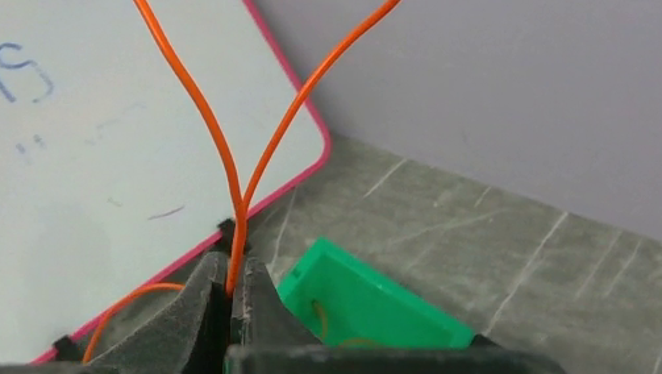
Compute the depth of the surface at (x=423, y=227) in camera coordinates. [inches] 20.4 in.
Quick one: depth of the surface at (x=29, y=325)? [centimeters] 38.5 cm from the camera.
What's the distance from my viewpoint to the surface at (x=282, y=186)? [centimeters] Roughly 47.9 cm from the viewpoint.
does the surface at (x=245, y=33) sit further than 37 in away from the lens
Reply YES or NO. NO.
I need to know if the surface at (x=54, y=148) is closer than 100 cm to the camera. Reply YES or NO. YES.
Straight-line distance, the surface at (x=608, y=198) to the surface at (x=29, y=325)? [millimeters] Around 480 mm.
